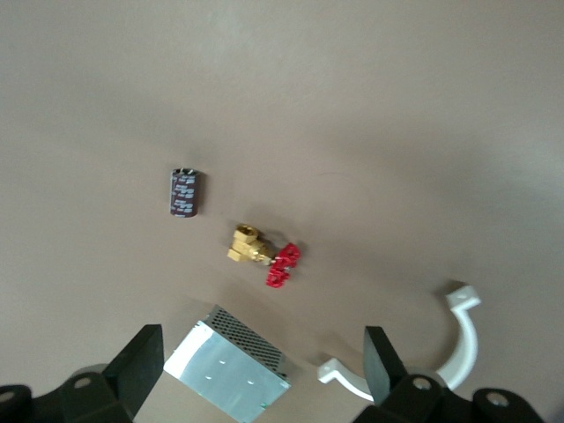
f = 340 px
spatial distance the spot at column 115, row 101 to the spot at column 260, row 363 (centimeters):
33
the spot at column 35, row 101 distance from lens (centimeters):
37
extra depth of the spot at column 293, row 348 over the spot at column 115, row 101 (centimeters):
6
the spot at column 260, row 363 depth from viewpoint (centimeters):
39
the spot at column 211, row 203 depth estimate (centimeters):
38
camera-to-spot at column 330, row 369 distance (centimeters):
40
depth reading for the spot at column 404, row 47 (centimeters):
30
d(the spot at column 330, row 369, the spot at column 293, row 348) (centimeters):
5
